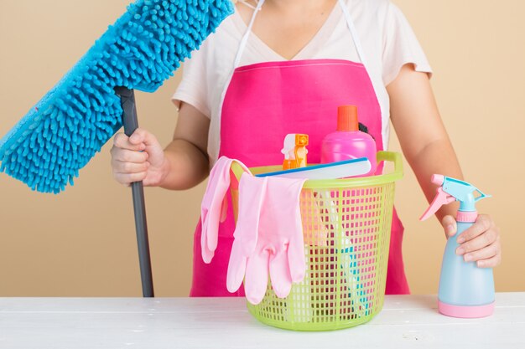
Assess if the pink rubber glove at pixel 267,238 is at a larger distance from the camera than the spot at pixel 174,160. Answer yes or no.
No
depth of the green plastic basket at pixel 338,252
Depth: 155.8 cm.
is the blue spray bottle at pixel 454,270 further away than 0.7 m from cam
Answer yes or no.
Yes
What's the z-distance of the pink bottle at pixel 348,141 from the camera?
The pink bottle at pixel 348,141 sits about 169.5 cm away.
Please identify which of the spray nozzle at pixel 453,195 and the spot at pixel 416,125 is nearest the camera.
The spray nozzle at pixel 453,195 is closest.
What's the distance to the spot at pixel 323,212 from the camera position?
The camera is 154.6 cm from the spot at pixel 323,212.
